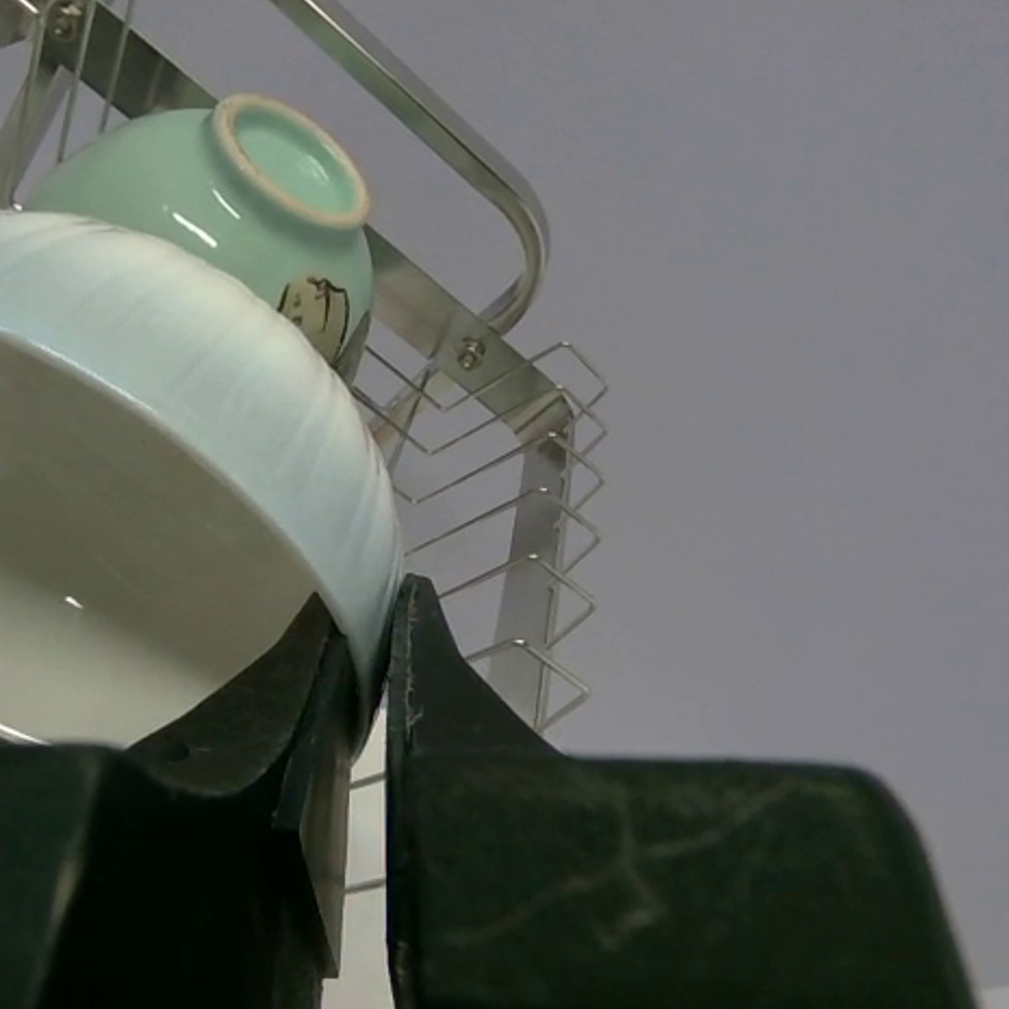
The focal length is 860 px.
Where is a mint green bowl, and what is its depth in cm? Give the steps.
Position in the image: (218, 213)
Edge pixels: (109, 130), (369, 266)
Size in pixels = √((369 - 109)² + (266 - 130)²) = 293 px
Actual size ≈ 8.8 cm
Depth = focal length · actual size / size in pixels = 860 · 8.8 / 293 = 25.8 cm
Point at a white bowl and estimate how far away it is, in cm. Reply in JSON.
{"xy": [22, 471], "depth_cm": 16.4}
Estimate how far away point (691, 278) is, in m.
0.451
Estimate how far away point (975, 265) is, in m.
0.405
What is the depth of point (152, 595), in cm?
18.0
